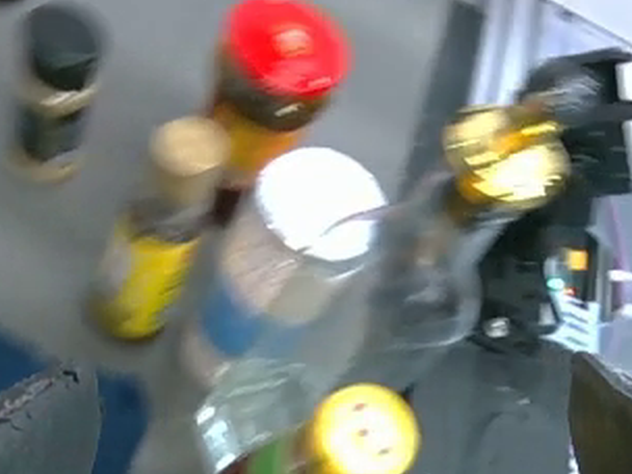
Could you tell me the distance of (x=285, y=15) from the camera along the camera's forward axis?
1.417 ft

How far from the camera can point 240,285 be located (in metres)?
0.376

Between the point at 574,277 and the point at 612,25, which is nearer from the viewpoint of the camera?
the point at 574,277

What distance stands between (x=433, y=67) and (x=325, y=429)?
49.1 centimetres

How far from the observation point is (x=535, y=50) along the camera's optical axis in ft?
2.434

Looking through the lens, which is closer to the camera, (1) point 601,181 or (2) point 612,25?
(1) point 601,181

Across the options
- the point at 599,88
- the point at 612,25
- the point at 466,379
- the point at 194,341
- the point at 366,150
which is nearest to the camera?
the point at 194,341

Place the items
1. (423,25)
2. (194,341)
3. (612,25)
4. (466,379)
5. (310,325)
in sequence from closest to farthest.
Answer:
(310,325)
(194,341)
(466,379)
(423,25)
(612,25)

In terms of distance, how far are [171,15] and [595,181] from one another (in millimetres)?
322

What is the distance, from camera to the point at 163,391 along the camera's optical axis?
1.439ft

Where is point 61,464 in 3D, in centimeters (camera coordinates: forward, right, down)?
(12.9, -4.1, 3.7)

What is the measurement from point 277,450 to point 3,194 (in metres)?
0.270

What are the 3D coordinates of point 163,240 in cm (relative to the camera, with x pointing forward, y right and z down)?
(37.1, -6.9, 0.2)

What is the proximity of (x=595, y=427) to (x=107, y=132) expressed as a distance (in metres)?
0.440

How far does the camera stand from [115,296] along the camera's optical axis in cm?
41.4

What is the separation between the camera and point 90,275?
1.514ft

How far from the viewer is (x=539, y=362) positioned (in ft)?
1.774

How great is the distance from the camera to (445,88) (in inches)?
26.96

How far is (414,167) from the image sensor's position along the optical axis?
2.006 feet

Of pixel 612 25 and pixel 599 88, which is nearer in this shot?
pixel 599 88

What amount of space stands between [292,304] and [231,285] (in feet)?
0.100

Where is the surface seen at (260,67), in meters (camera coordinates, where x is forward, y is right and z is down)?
(0.407, -0.027, -0.084)
